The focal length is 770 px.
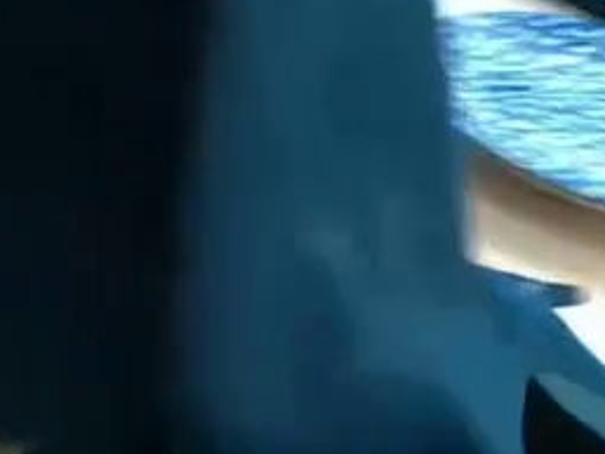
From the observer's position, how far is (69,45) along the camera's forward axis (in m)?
0.092

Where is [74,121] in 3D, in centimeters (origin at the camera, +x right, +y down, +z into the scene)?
(-2.8, -1.3, 9.5)

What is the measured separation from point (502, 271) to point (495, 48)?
18.3 cm

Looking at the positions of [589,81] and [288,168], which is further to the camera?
[589,81]

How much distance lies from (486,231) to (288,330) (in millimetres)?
238

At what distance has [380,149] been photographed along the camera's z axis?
0.323ft

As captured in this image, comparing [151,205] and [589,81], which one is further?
[589,81]

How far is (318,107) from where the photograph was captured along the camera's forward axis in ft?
0.304

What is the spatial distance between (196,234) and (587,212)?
0.292 m

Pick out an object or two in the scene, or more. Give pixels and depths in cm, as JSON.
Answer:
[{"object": "cloth", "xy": [295, 328], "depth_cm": 9.5}]

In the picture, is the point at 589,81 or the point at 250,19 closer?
the point at 250,19

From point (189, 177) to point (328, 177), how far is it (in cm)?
1.7

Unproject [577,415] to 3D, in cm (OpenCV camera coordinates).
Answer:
(3.2, 2.2, 8.8)

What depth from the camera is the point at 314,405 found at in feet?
0.318

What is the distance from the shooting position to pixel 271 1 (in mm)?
86

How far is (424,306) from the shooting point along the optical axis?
0.348ft

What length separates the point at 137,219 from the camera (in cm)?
9.5

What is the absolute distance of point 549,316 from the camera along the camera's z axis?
27.1 cm
